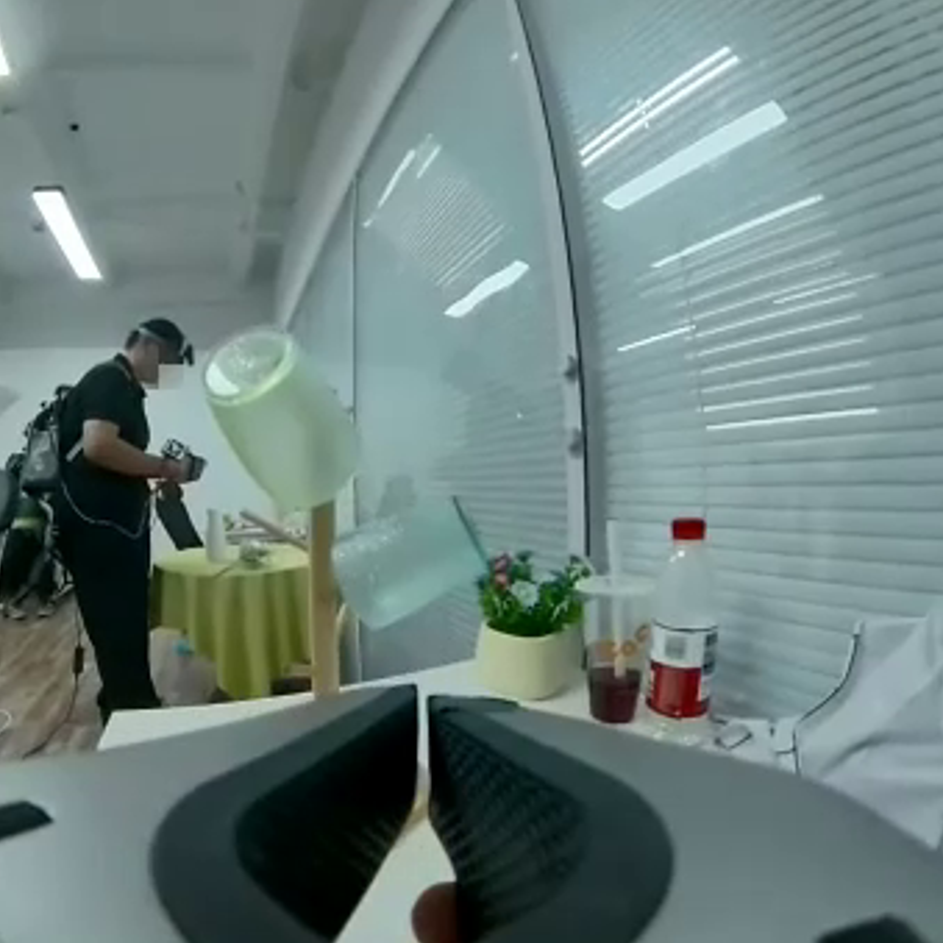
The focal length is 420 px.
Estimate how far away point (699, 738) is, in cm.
33.5
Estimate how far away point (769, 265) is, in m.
0.335
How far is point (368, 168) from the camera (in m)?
1.439
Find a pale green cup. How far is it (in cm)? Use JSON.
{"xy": [282, 421], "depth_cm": 21.1}
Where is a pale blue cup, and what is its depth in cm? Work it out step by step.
Position in the image: (413, 566)
Endpoints: (344, 591), (468, 529)
Apparent size = √((468 − 344)² + (591 − 529)²) = 139 px
Physical size ≈ 9.9 cm
Depth = focal length × physical size / apparent size = 420 × 9.9 / 139 = 29.9 cm
